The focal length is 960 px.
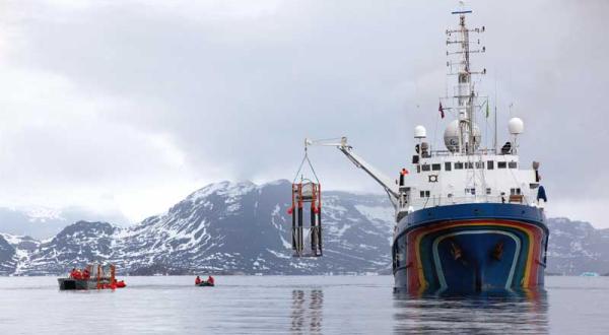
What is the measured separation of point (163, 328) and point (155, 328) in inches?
21.7

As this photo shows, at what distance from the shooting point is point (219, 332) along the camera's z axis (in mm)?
50219

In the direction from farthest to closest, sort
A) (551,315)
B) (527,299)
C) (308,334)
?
(527,299)
(551,315)
(308,334)

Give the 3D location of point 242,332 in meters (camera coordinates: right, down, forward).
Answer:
(-3.21, 8.49, 49.66)

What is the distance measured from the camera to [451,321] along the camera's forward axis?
54.6 metres

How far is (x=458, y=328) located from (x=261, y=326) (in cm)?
1110

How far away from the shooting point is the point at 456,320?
181 feet

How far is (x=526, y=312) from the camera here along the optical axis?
63.1m

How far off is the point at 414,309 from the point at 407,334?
20.1 metres

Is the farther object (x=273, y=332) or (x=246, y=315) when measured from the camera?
(x=246, y=315)

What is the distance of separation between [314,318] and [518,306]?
16.2 metres

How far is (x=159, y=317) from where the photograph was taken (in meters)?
65.8

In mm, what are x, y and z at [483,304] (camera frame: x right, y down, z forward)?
(13017, 9920, 70062)

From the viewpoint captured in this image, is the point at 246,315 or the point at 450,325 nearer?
the point at 450,325

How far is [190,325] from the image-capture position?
5700 centimetres

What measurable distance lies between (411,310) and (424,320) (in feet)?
34.0

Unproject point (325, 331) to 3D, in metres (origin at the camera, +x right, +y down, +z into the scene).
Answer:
(1.06, 8.38, 49.31)

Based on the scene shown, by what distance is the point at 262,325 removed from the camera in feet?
180

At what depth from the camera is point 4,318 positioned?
222 feet

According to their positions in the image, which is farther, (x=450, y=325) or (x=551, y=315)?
(x=551, y=315)

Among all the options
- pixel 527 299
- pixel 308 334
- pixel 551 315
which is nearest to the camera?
pixel 308 334

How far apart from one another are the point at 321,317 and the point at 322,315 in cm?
267

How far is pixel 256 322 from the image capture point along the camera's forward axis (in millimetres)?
58031
